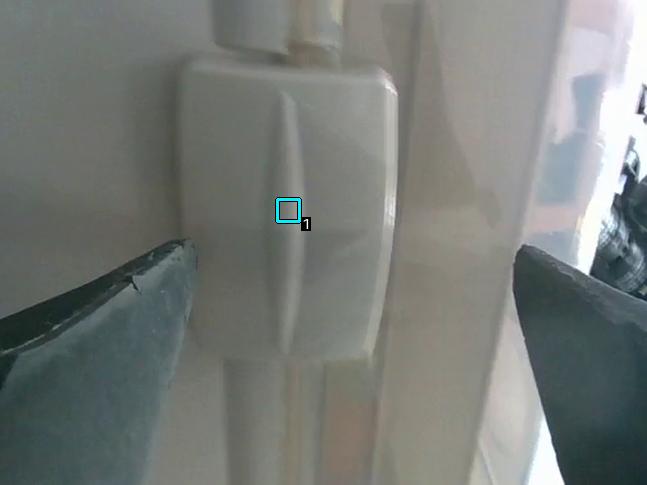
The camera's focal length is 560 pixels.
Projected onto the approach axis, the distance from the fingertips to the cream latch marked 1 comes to 1 cm.
